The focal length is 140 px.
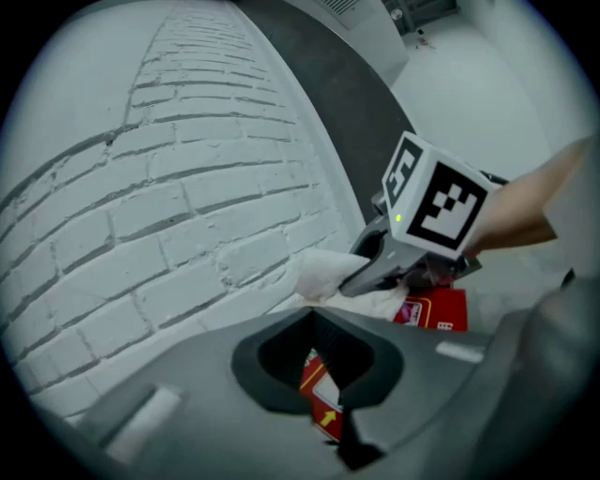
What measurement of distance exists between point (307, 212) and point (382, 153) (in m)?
0.229

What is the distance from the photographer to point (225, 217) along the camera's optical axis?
0.651 feet

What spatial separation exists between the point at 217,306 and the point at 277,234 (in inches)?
5.96

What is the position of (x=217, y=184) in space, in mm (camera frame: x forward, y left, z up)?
(195, 136, 85)

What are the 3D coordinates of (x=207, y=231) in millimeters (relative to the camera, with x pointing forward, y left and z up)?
(180, 138, 10)

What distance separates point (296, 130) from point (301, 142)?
0.040m

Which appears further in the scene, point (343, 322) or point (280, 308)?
point (280, 308)

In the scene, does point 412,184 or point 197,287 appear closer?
point 412,184

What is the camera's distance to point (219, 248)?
7.40 inches

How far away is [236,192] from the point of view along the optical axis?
0.214m

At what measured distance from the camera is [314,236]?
1.004 ft

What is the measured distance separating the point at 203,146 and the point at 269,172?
0.127 m

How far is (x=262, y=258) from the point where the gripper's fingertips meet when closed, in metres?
0.141

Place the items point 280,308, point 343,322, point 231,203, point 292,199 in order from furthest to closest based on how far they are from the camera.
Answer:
point 292,199 → point 280,308 → point 231,203 → point 343,322

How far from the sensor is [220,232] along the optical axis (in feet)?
0.629

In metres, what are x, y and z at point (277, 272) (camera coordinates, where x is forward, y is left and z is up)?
(0.240, 0.046, -0.060)

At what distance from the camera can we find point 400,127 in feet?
0.728

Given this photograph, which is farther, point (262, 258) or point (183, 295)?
point (262, 258)

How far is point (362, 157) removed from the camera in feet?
1.029

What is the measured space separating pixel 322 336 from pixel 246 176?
0.252 m

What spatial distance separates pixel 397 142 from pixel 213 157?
14.47 inches

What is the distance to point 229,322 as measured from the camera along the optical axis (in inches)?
6.99

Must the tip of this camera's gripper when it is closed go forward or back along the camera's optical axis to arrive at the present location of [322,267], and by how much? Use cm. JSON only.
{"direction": "forward", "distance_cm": 5.9}

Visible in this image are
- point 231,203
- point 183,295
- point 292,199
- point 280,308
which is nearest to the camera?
point 183,295

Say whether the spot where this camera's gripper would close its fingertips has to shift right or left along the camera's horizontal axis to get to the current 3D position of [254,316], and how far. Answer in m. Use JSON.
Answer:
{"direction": "left", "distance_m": 0.086}

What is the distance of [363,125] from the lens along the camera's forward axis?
10.78 inches

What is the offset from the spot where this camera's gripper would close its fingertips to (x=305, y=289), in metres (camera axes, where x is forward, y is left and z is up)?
(0.069, 0.006, -0.014)
